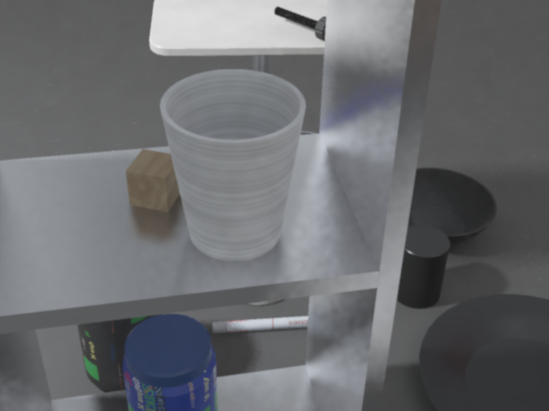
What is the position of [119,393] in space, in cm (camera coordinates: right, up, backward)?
(-14.3, -17.3, -75.0)

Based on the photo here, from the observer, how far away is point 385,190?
1.532 ft

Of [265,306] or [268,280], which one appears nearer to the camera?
[268,280]

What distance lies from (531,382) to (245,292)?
0.415 metres

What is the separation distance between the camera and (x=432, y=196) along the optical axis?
3.291ft

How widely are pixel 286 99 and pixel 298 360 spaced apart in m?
0.382

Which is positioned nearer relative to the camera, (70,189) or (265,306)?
(70,189)

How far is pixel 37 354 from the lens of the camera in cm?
68.7

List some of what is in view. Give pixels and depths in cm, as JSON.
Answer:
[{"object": "marker", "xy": [260, 324], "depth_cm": 82.8}, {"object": "cylinder", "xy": [422, 267], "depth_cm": 82.7}, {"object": "cube", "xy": [152, 181], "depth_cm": 52.7}, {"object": "bolt", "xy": [304, 21], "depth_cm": 67.5}]

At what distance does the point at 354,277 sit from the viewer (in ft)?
1.625

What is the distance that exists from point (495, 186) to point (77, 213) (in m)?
0.658

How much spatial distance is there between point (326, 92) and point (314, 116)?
23.36 inches

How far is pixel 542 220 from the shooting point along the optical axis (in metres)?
0.990

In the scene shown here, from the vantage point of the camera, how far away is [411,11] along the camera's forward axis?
0.395 metres

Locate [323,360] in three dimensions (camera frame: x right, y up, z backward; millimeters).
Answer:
(42, -133, -694)

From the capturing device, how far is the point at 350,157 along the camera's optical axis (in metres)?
0.538

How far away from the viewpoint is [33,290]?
47.7 centimetres

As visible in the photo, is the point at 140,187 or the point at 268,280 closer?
the point at 268,280
